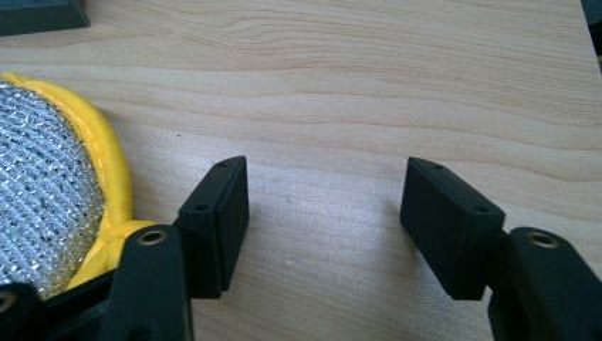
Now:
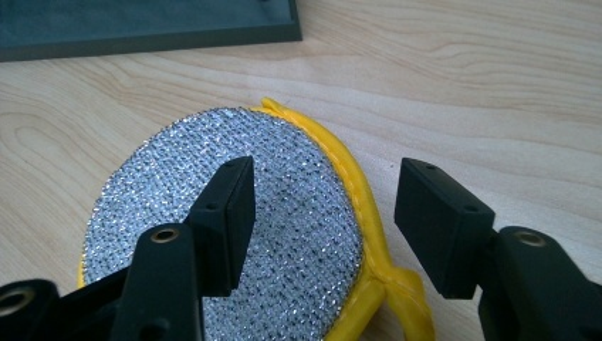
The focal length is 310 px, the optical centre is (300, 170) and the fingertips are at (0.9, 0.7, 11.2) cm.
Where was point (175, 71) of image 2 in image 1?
out of view
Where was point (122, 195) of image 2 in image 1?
out of view
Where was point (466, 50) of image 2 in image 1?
[258, 23]
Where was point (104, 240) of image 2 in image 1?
out of view
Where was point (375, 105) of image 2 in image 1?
[165, 79]
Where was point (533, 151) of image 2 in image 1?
[318, 101]
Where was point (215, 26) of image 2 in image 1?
out of view
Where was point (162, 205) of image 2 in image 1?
out of view
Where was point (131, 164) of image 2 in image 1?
out of view
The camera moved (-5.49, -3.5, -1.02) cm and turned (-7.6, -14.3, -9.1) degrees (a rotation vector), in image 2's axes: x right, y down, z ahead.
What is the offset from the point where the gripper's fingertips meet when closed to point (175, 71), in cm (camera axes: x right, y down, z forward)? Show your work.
In image 1: out of view, so can't triangulate
Depth by eye ~ 18.4 cm
Right of the camera = (x - centre x) * depth / focal length = (175 - 300) * 18.4 / 310 = -7.4 cm
Down from the camera = (y - centre y) * depth / focal length = (71 - 170) * 18.4 / 310 = -5.9 cm
From the fingertips = (right, down, depth) - fingertips = (-7.4, -5.9, 18.4) - (0.9, 0.7, 11.2) = (-8.3, -6.6, 7.2) cm
Is that point where the fingertips would close? no
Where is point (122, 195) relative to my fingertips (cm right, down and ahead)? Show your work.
In image 1: out of view, so can't triangulate
Depth by eye ~ 12.5 cm
Right of the camera = (x - centre x) * depth / focal length = (122 - 300) * 12.5 / 310 = -7.2 cm
Down from the camera = (y - centre y) * depth / focal length = (195 - 170) * 12.5 / 310 = 1.0 cm
From the fingertips = (right, down, depth) - fingertips = (-7.2, 1.0, 12.5) - (0.9, 0.7, 11.2) = (-8.1, 0.3, 1.3) cm
Is that point where the fingertips would close? no
